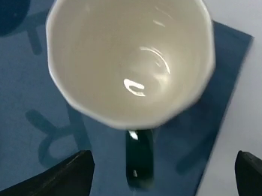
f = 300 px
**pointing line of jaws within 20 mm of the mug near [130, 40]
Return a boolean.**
false

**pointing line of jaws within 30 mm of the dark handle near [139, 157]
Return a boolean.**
true

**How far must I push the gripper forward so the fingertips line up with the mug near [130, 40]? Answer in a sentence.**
Along the gripper's pointing direction, the mug near [130, 40] lies ahead of the fingertips by 5.6 cm.

